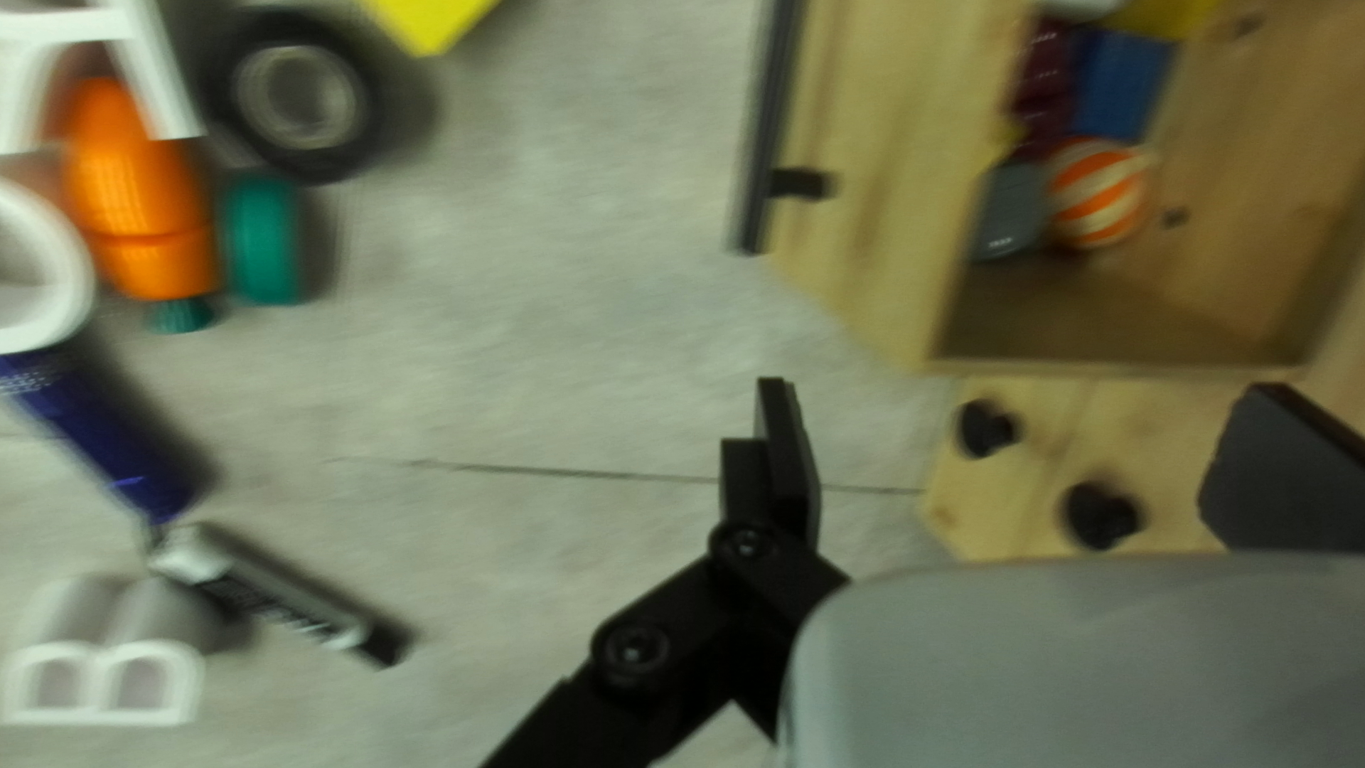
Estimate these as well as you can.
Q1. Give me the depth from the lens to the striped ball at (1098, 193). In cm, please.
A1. 32.8 centimeters.

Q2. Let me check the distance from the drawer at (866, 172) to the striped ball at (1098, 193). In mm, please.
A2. 147 millimeters.

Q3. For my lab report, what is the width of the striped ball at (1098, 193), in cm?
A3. 4.4 centimeters.

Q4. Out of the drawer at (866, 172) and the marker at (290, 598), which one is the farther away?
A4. The marker.

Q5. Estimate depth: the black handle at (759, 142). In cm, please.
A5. 25.2 centimeters.

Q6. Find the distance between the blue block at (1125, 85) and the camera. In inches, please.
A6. 12.8 inches.

